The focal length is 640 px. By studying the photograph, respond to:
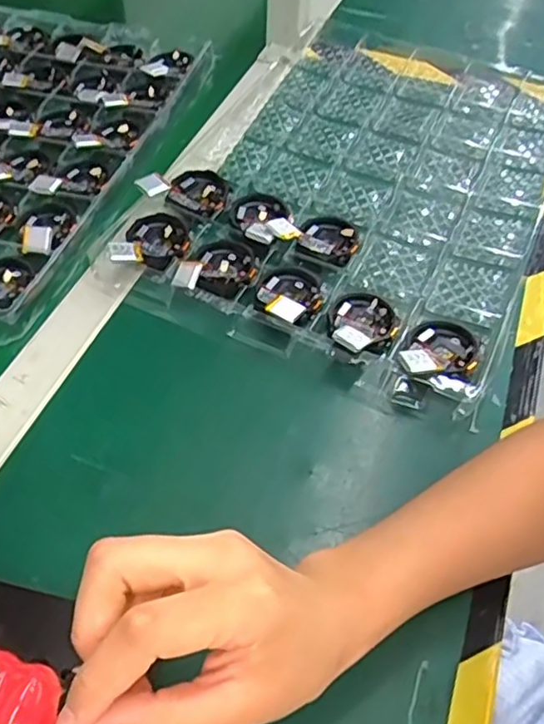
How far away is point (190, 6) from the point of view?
121.6 centimetres

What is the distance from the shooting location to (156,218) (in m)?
0.507

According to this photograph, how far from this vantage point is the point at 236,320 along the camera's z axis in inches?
17.68

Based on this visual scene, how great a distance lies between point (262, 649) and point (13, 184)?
47.1 cm

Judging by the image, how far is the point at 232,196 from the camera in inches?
21.45

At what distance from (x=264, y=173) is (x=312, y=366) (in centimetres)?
22.8

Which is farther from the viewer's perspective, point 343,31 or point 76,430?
point 343,31

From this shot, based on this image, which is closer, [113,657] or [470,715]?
[113,657]

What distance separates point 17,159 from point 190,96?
206 millimetres

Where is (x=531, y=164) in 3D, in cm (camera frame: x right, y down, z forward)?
(23.7, -18.1, 59.5)

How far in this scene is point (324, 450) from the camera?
39.9cm

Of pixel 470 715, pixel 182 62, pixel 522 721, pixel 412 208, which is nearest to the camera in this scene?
pixel 470 715

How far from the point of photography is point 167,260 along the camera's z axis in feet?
1.587

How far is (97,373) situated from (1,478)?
9.1 cm

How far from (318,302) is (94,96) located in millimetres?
347

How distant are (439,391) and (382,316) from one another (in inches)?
3.07

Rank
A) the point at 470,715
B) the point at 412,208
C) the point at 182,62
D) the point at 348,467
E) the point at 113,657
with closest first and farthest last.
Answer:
the point at 113,657
the point at 470,715
the point at 348,467
the point at 412,208
the point at 182,62

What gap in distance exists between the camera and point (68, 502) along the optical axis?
14.85 inches

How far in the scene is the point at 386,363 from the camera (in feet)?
1.395

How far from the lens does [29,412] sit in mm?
407

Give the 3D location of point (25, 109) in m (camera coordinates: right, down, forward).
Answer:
(-0.244, -0.250, 0.635)

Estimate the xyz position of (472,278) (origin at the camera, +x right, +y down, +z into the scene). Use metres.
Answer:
(0.156, -0.065, 0.505)

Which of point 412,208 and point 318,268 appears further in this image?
point 412,208
